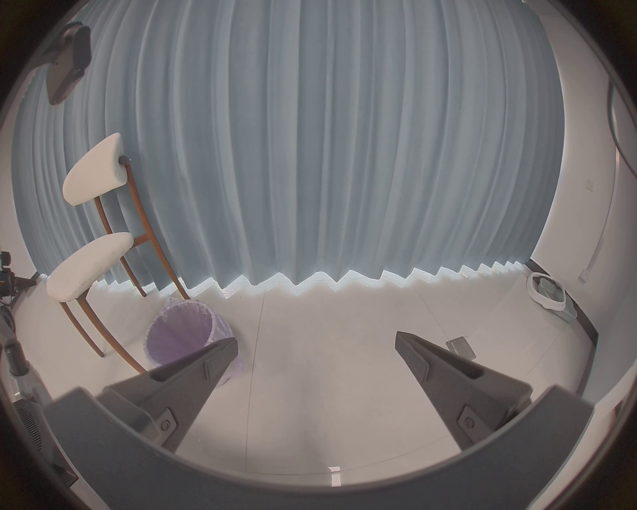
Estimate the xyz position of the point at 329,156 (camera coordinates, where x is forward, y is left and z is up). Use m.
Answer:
(0.596, -0.046, 0.377)

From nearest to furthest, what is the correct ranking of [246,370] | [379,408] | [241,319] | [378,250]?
[379,408]
[246,370]
[241,319]
[378,250]

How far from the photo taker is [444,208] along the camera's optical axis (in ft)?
2.308

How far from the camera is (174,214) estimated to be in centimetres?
60.9

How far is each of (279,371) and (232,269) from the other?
53.1 cm

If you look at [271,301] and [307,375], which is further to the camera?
[271,301]

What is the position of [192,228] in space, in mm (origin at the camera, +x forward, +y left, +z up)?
(704, 594, 127)

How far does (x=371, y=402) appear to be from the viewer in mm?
417

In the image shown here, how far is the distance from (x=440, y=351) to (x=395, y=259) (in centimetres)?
85.8

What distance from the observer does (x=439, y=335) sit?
0.595 metres

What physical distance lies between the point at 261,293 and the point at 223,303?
0.635 ft

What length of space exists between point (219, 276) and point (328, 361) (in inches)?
24.20

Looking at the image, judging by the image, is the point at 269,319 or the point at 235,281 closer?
the point at 269,319

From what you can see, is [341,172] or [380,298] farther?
[380,298]

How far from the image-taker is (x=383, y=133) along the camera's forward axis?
531 millimetres

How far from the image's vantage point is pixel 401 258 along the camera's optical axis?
834 mm

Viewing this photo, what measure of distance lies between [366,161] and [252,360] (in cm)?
85.6

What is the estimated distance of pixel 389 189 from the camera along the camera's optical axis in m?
0.628

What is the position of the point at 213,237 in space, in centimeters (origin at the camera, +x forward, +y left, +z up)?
(66.9, 44.7, 7.7)

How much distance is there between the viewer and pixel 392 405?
401 mm

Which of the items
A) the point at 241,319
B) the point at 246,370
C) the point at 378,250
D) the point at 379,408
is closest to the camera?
the point at 379,408

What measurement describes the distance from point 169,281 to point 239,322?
52.5 cm

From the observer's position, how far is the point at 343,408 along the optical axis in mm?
409
